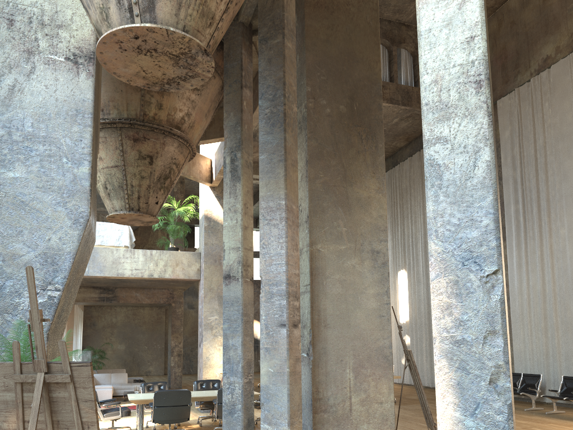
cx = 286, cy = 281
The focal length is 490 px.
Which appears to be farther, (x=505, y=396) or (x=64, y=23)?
(x=64, y=23)

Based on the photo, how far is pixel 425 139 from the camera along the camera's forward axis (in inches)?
97.0

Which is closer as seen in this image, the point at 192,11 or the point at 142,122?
the point at 192,11

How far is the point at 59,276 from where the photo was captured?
4747 millimetres

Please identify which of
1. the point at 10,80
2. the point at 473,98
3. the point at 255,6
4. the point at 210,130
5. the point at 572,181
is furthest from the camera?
the point at 572,181

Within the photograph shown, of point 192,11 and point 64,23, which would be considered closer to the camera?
point 192,11

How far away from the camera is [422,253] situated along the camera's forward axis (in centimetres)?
1788

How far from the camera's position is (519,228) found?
13659 millimetres

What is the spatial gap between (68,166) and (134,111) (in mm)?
2664

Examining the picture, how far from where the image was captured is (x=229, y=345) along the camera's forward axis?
21.9ft

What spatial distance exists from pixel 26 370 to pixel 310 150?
13.7 feet

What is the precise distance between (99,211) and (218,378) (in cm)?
804

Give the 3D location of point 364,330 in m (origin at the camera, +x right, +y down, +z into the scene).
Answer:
(0.95, 0.60, 5.99)

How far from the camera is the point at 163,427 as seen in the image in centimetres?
990

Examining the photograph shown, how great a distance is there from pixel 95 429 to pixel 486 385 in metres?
2.28

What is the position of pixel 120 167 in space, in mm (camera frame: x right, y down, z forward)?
(-2505, -1726, 7424)

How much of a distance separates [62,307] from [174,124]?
3727 mm

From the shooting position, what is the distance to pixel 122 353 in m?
27.0

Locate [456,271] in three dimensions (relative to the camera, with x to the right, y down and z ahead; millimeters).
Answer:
(804, -49, 2328)

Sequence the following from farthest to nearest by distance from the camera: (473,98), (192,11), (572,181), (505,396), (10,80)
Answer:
(572,181), (10,80), (192,11), (473,98), (505,396)

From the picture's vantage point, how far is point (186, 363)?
28.3m

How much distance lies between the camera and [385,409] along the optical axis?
19.5 ft

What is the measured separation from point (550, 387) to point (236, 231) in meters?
9.92
